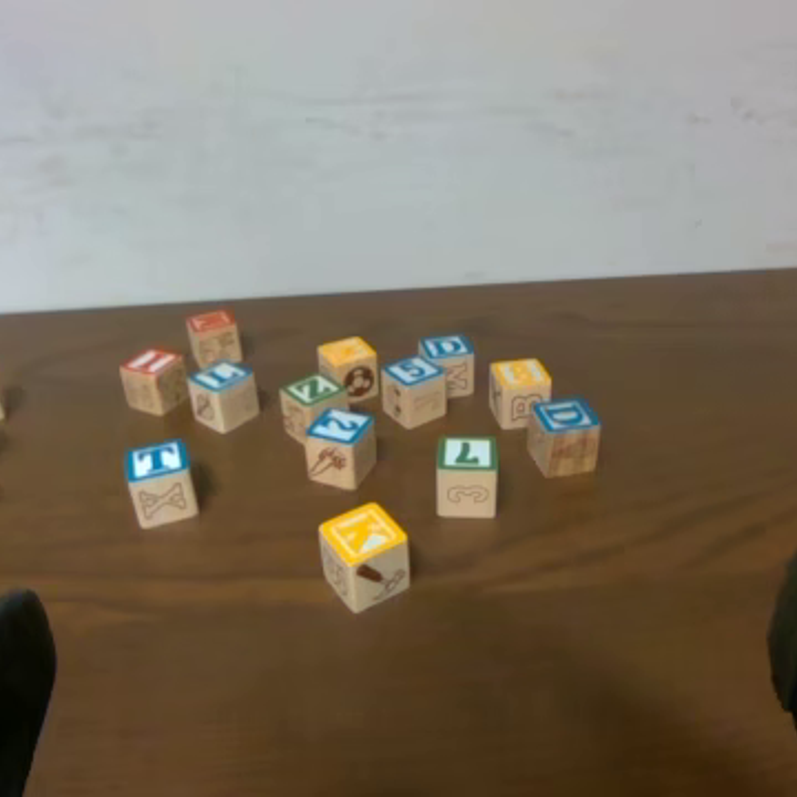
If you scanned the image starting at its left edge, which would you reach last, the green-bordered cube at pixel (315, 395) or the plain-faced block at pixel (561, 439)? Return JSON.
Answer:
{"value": "the plain-faced block"}
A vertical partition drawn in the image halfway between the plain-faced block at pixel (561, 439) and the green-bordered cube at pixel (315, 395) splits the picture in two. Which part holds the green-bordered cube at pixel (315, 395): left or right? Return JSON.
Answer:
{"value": "left"}
